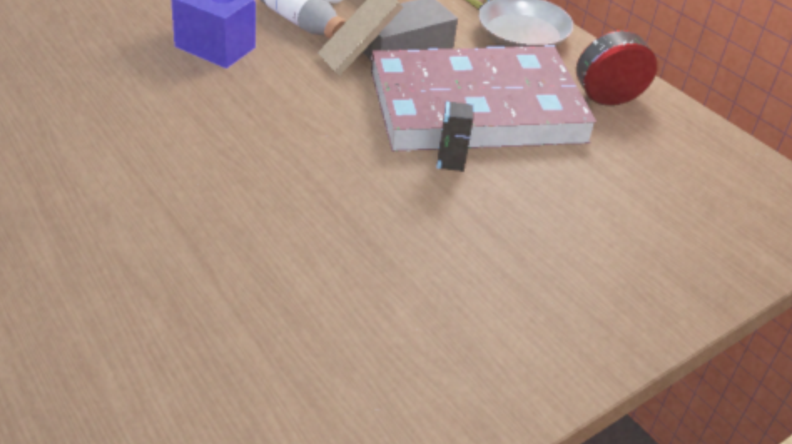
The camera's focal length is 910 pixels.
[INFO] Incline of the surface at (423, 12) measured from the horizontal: 0 deg
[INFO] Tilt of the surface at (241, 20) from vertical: 1 deg
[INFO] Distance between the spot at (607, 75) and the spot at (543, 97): 8 centimetres
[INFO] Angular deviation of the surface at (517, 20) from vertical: 88 deg
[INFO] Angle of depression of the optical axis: 43 deg
